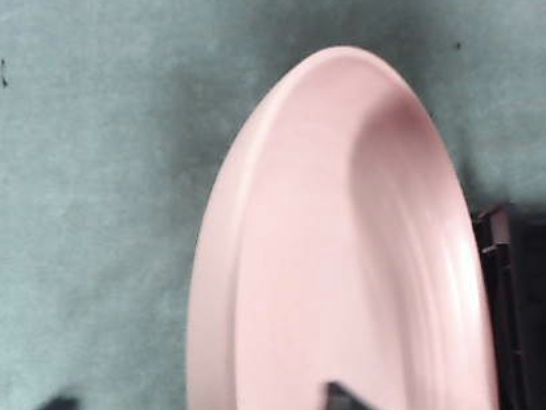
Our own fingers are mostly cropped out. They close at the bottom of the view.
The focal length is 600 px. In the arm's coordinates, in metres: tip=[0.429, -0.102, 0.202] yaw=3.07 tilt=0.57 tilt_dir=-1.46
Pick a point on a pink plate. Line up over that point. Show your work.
Pink plate: at (339, 270)
Where the gripper would land: (209, 402)
Error right in the image ≈ 0.039 m
Error up in the image ≈ 0.045 m
Image right, in the arm's axes = (cos(yaw), sin(yaw)) = (cos(3.07), sin(3.07)) = (-0.997, 0.072)
Image up, in the arm's axes = (-sin(yaw), cos(yaw)) = (-0.072, -0.997)
Move = error right · image right + error up · image up = 0.039 · (-0.997, 0.072) + 0.045 · (-0.072, -0.997) = (-0.042, -0.042) m
Target = tip + move = (0.429, -0.102) + (-0.042, -0.042) = (0.387, -0.144) m
Distance to move = √((-0.042)² + (-0.042)²) = 0.059 m
Lined up already (within 0.02 m)? 0.059 ≥ 0.02, so no
